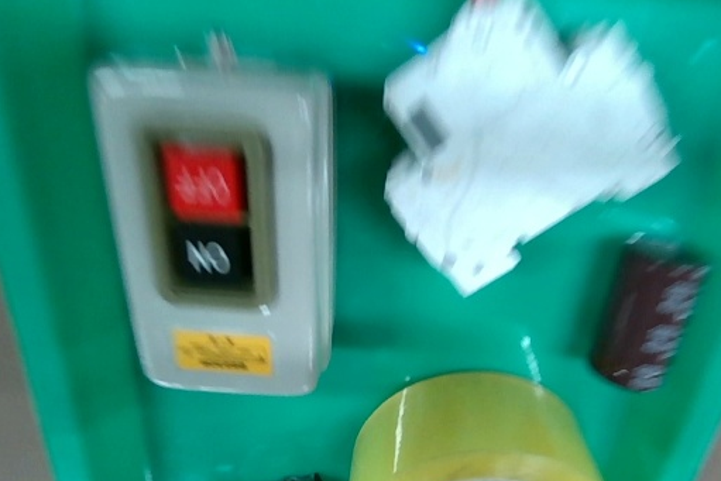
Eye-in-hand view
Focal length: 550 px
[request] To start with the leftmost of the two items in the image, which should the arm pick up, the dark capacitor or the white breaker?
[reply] The white breaker.
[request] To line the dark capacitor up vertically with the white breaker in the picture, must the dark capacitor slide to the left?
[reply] Yes.
